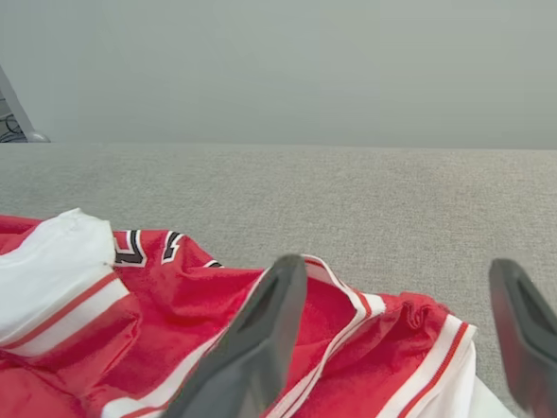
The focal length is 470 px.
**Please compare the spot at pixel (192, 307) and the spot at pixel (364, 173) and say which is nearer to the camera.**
The spot at pixel (192, 307).

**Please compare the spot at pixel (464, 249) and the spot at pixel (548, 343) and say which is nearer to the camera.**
The spot at pixel (548, 343).

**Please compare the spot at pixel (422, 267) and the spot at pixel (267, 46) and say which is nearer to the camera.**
The spot at pixel (422, 267).

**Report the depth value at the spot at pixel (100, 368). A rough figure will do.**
25 centimetres.

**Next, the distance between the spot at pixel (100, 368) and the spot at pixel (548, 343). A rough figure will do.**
23 centimetres.

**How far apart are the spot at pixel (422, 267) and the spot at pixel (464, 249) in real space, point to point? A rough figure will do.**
4 centimetres.

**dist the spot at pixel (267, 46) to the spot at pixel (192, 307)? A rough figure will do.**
48 centimetres.

